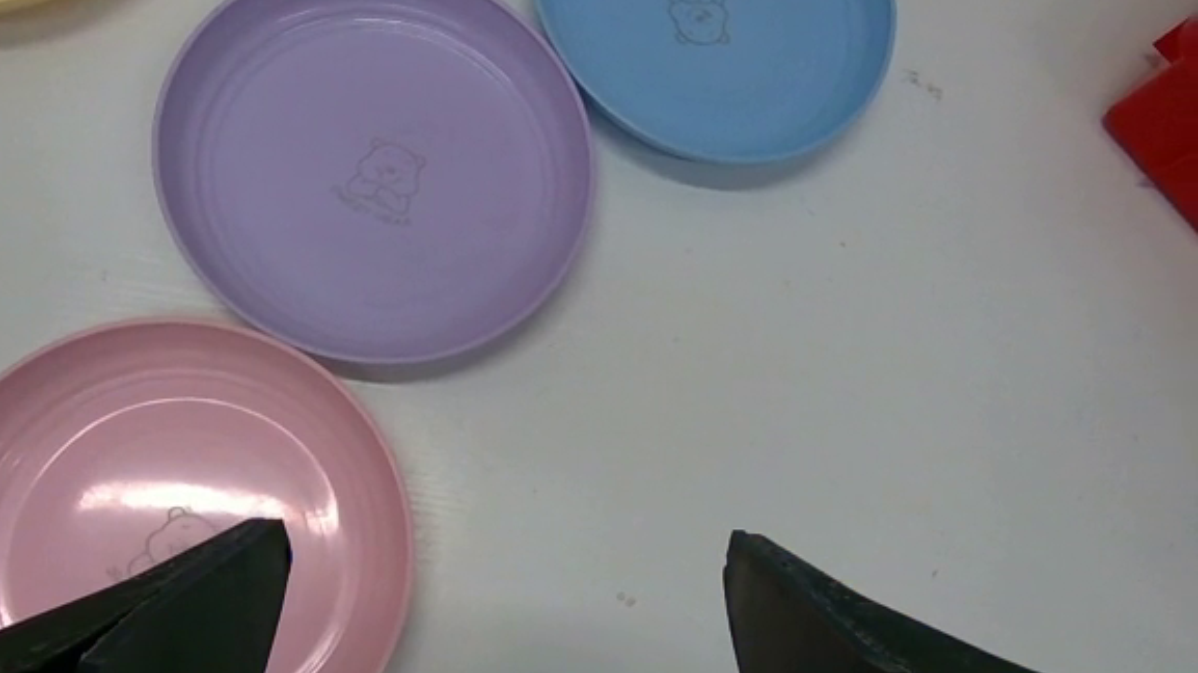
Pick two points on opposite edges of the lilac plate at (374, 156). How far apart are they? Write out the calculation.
True span ≈ 19.8 cm
Edges: (156, 162), (590, 162)
Span in pixels = 590 − 156 = 434 px
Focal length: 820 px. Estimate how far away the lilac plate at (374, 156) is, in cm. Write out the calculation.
Depth = focal length × true span ÷ span in pixels = 820 × 19.8 ÷ 434 = 37.4 cm
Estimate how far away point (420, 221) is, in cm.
39.1
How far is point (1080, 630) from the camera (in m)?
0.423
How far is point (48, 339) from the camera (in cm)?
35.4
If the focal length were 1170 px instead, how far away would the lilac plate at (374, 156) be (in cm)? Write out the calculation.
Depth = focal length × true span ÷ span in pixels = 1170 × 19.8 ÷ 434 = 53.4 cm
